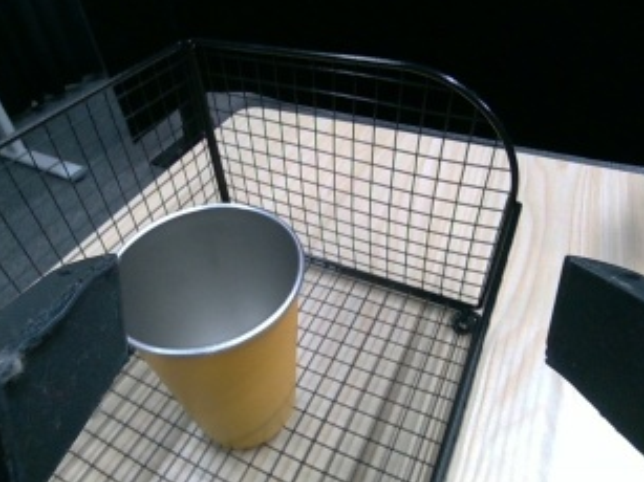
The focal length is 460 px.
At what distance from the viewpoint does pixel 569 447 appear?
252mm

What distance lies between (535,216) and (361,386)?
0.721 feet

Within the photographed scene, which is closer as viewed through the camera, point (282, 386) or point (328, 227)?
point (282, 386)

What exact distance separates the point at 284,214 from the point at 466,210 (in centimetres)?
15.9

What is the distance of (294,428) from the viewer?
0.261 metres

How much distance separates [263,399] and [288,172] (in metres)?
0.288

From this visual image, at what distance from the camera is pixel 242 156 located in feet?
1.602

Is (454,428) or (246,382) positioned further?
(454,428)

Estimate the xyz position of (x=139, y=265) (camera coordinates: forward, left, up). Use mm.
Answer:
(209, 86, -11)

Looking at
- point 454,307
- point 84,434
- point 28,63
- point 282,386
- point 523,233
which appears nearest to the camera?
point 282,386

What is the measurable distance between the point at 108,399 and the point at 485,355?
9.46 inches

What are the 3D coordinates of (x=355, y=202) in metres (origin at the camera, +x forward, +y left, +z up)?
(0.418, -0.030, 0.035)

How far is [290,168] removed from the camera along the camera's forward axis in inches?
18.37

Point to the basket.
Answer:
(376,168)

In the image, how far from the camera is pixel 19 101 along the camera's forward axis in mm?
2109

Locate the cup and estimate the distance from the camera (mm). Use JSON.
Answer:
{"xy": [219, 325], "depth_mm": 265}

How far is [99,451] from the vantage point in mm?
254

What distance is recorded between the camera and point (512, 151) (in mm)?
226

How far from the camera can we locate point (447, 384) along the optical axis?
27.9 cm
